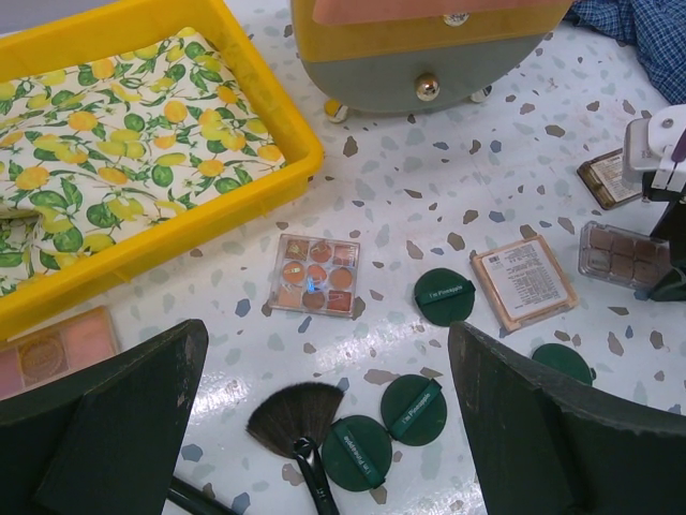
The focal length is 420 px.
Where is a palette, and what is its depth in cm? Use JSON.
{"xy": [315, 270], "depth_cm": 35.7}
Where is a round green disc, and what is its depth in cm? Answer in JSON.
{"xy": [403, 392], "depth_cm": 32.7}
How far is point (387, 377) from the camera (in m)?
0.335
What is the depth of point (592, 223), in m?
0.388
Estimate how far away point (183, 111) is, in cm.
38.6
